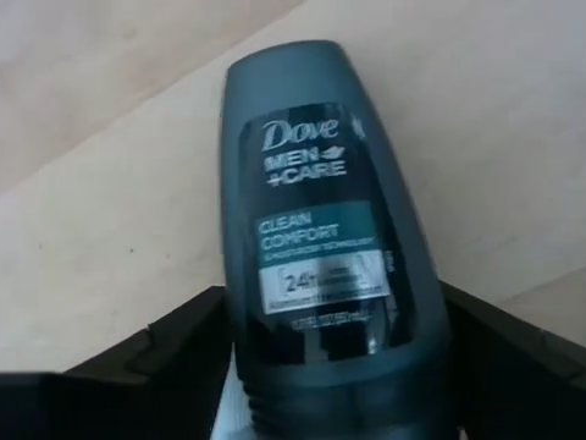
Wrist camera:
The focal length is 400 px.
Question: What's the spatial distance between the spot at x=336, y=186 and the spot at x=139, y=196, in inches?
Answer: approximately 2.8 inches

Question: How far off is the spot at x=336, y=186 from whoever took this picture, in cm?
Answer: approximately 7.7 centimeters

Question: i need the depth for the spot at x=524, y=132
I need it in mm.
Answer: approximately 98 millimeters

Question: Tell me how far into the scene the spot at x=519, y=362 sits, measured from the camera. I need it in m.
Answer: approximately 0.067 meters

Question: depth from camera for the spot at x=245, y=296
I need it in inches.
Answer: approximately 3.1 inches

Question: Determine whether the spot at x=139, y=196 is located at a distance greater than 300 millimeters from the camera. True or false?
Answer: false

